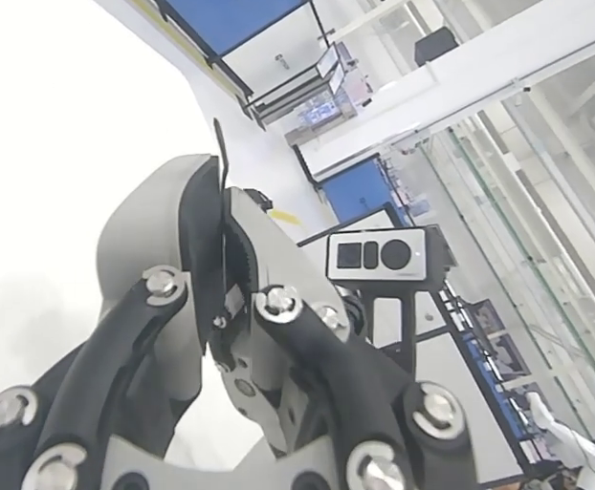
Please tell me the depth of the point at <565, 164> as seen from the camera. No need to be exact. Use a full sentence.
In camera coordinates, the point at <565, 164> has a depth of 4459 millimeters.
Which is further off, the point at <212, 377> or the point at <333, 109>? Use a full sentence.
Seen from the camera, of the point at <212, 377> and the point at <333, 109> the further one is the point at <333, 109>.
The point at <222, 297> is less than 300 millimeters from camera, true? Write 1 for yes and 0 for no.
1
